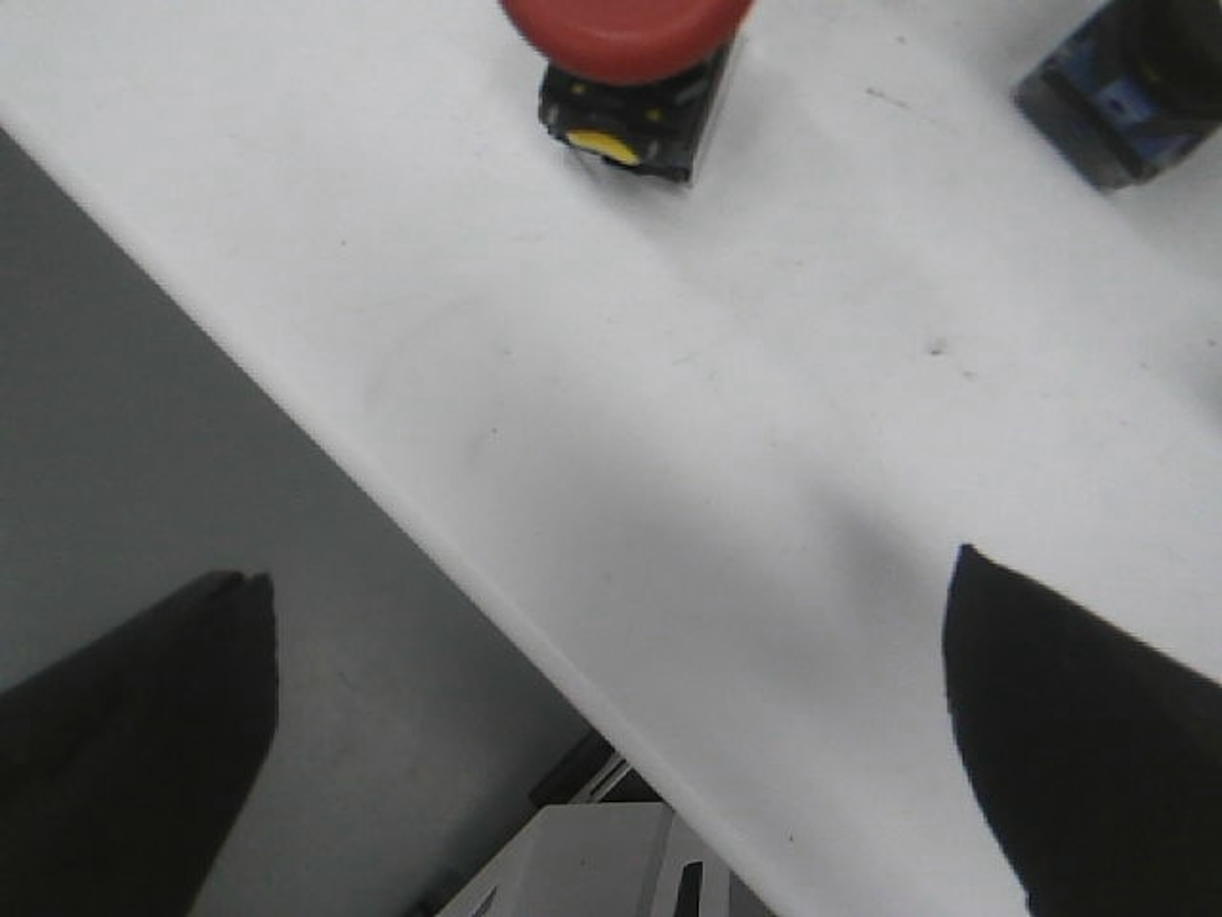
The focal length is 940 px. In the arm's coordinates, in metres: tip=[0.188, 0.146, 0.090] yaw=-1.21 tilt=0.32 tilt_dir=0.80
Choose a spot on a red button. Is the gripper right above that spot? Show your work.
Red button: at (621, 42)
Where the gripper would land: (657, 549)
Gap right in the image ≈ -0.003 m
Gap up in the image ≈ 0.082 m
Image right, in the arm's axes = (cos(yaw), sin(yaw)) = (cos(-1.21), sin(-1.21)) = (0.353, -0.936)
Image up, in the arm's axes = (-sin(yaw), cos(yaw)) = (0.936, 0.353)
Move = gap right · image right + gap up · image up = -0.003 · (0.353, -0.936) + 0.082 · (0.936, 0.353) = (0.076, 0.032) m
New position = tip + move = (0.188, 0.146) + (0.076, 0.032) = (0.264, 0.178) m
Distance to move = √(0.076² + 0.032²) = 0.082 m
Lined up (within 0.02 m)? 0.082 ≥ 0.02, so no
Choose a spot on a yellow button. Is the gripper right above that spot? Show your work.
Yellow button: at (596, 142)
Where the gripper would land: (657, 549)
Gap right in the image ≈ -0.011 m
Gap up in the image ≈ 0.078 m
Image right, in the arm's axes = (cos(yaw), sin(yaw)) = (cos(-1.21), sin(-1.21)) = (0.353, -0.936)
Image up, in the arm's axes = (-sin(yaw), cos(yaw)) = (0.936, 0.353)
Move = gap right · image right + gap up · image up = -0.011 · (0.353, -0.936) + 0.078 · (0.936, 0.353) = (0.069, 0.038) m
New position = tip + move = (0.188, 0.146) + (0.069, 0.038) = (0.257, 0.184) m
Distance to move = √(0.069² + 0.038²) = 0.079 m
Lined up (within 0.02 m)? 0.079 ≥ 0.02, so no
